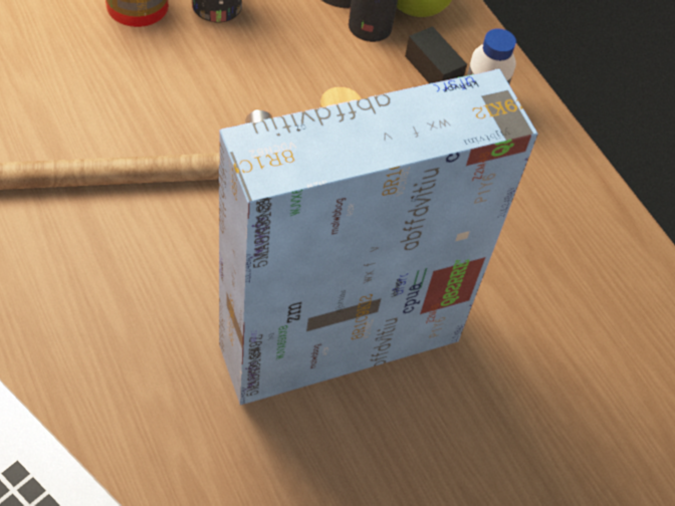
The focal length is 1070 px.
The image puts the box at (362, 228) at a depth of 723 millimeters.
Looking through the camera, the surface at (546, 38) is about 2114 millimeters away.
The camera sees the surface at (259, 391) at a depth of 876 millimeters.
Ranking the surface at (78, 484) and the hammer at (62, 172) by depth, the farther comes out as the hammer at (62, 172).
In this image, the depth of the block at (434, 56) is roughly 1087 millimeters.
